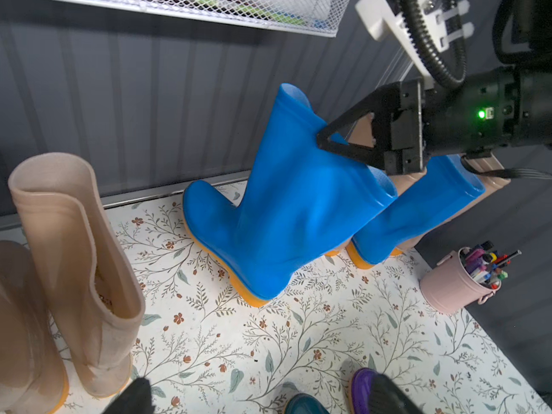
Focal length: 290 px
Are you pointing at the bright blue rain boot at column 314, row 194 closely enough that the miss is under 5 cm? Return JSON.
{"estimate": false}

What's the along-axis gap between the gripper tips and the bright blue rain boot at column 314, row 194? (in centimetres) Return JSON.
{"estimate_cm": 24.3}

